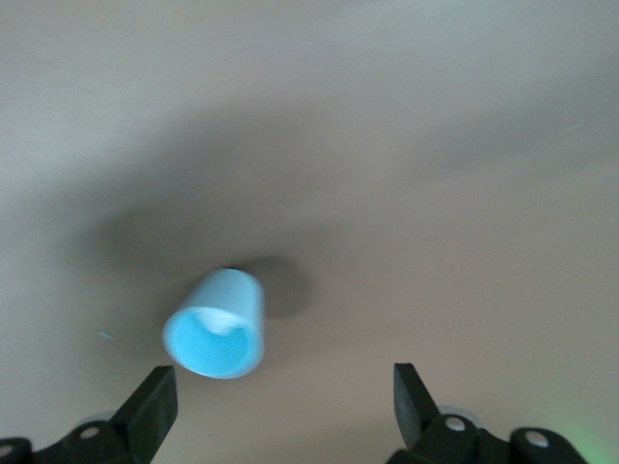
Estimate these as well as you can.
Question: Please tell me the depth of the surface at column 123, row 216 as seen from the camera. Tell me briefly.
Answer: 348 mm from the camera.

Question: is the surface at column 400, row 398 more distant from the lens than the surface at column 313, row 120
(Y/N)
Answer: N

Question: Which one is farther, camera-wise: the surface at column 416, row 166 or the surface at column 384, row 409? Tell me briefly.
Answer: The surface at column 384, row 409 sits farther back.

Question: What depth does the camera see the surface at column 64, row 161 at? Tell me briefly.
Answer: 327 mm.

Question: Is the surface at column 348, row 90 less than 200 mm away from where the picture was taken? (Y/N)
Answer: N

